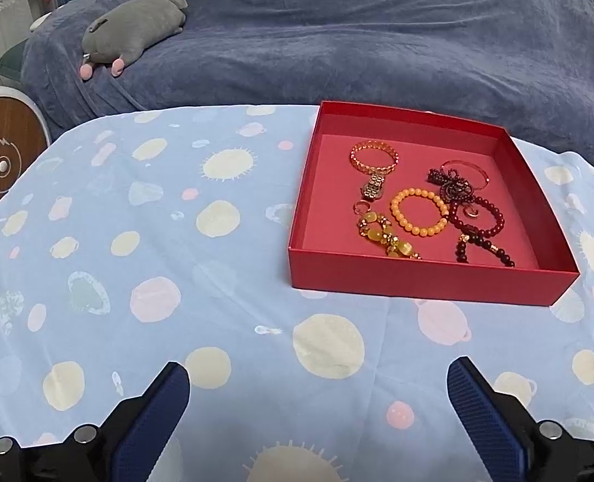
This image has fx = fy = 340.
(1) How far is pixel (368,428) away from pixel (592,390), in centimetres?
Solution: ~20.3 centimetres.
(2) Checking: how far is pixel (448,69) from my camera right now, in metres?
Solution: ~0.767 metres.
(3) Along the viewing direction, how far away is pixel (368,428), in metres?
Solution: ~0.191 metres.
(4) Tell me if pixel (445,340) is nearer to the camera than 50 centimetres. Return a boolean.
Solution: True
